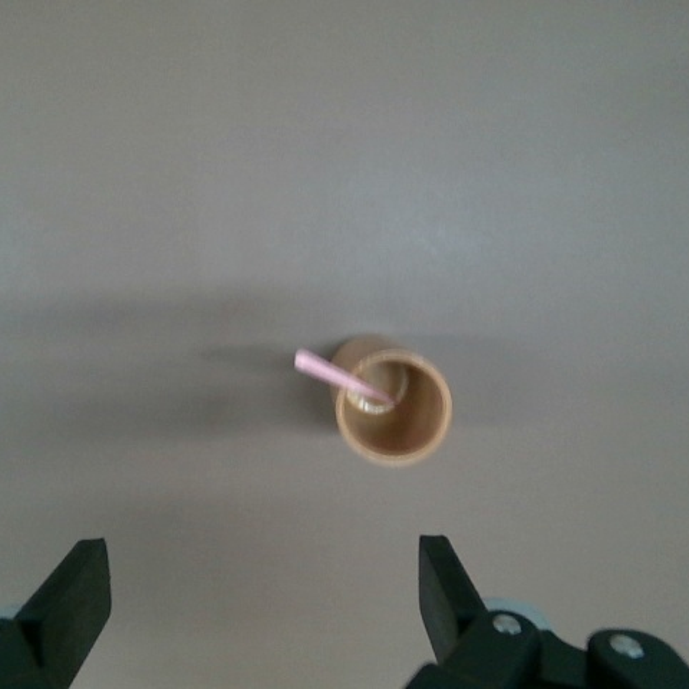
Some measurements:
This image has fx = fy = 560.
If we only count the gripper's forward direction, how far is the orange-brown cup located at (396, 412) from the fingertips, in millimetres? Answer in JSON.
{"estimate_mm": 317}

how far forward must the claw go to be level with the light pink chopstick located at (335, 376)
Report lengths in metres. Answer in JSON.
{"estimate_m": 0.196}

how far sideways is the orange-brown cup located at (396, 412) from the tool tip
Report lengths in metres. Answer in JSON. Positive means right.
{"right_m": 0.097}

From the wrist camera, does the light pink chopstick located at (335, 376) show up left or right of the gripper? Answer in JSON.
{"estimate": "right"}

